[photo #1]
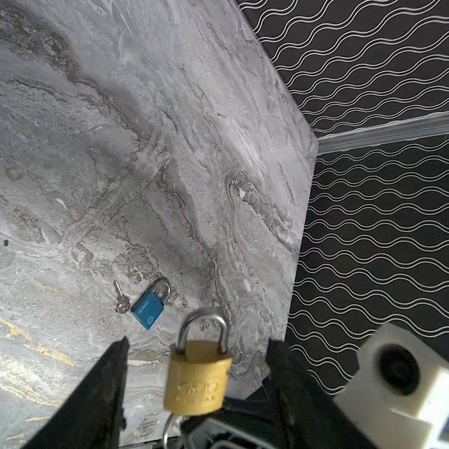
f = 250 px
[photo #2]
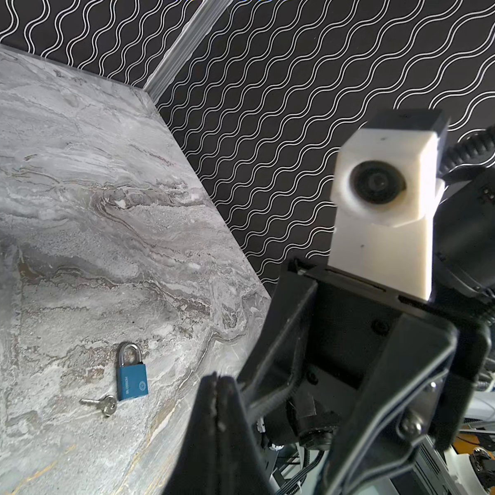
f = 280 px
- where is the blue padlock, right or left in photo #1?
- left
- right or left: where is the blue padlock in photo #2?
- left
